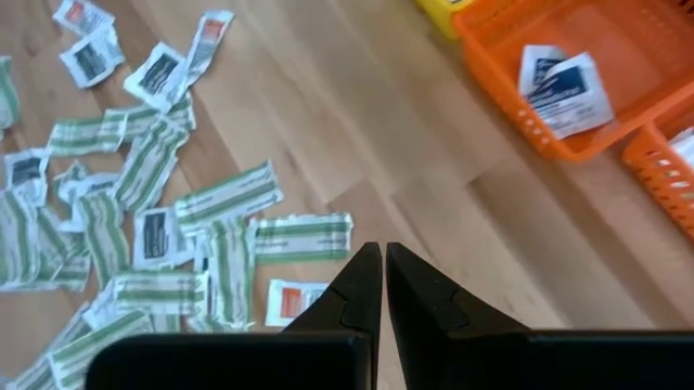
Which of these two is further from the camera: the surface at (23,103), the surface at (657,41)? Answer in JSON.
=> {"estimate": "surface at (23,103)"}
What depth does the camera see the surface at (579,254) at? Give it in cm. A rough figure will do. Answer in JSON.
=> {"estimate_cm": 23}
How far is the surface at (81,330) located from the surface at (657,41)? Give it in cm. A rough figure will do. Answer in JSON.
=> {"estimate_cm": 48}
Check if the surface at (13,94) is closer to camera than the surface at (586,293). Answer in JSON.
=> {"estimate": false}
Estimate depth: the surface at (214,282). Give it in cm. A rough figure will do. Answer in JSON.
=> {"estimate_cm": 27}
